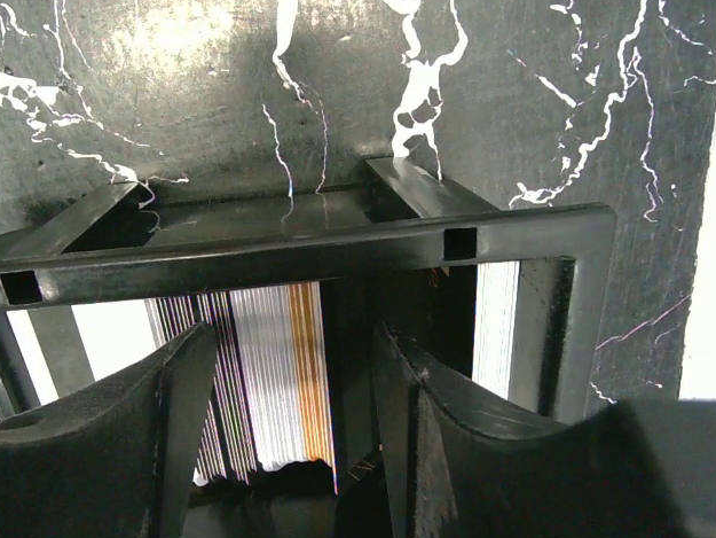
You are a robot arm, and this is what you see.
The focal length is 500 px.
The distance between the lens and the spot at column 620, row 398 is 235 millimetres.
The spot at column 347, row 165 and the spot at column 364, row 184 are 9 millimetres apart.
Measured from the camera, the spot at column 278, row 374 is 155 millimetres away.
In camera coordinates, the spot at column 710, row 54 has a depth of 180 millimetres.
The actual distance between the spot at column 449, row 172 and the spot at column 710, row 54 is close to 97 millimetres.
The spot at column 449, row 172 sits 180 millimetres from the camera.
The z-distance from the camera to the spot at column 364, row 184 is 174 millimetres.
